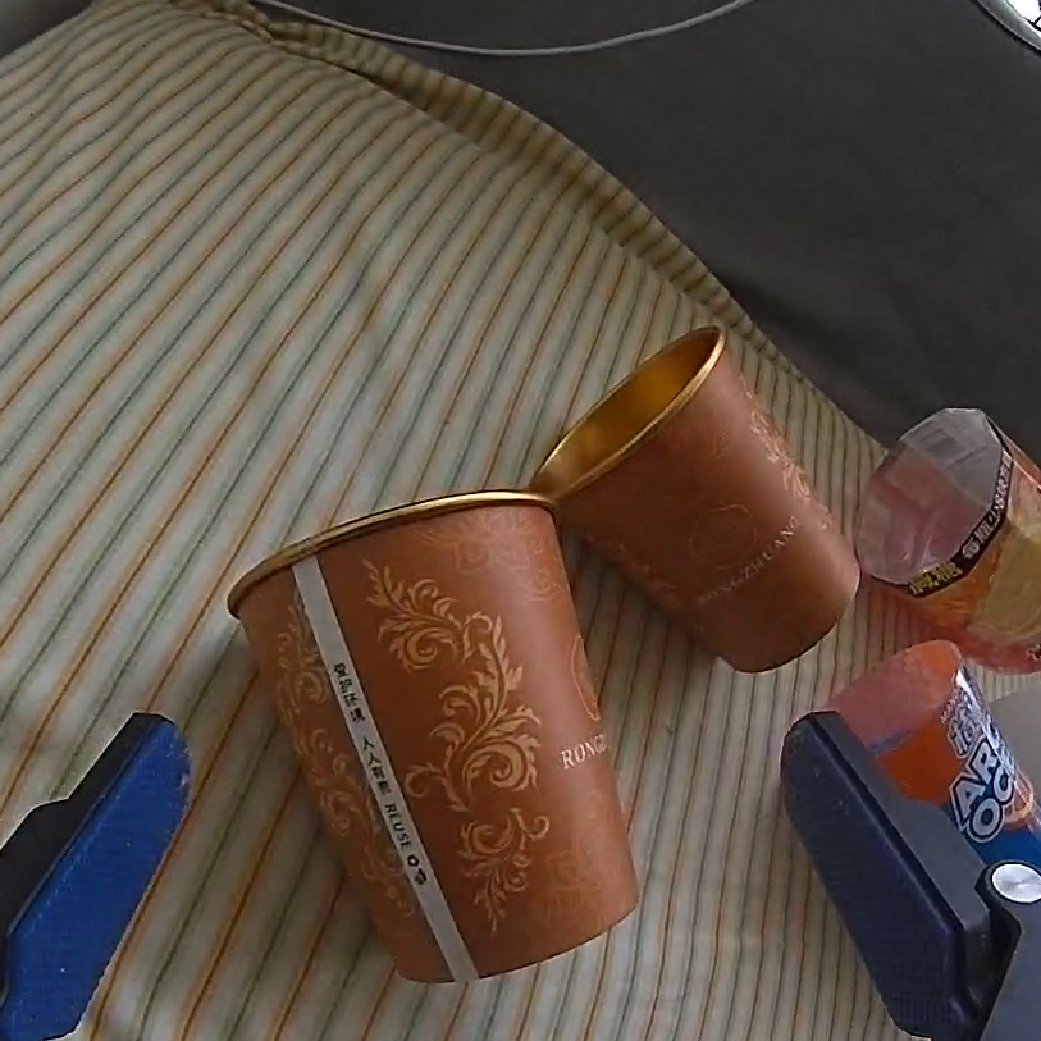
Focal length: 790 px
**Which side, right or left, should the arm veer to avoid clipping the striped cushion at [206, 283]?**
Right.

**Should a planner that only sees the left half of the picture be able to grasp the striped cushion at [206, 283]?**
Yes.

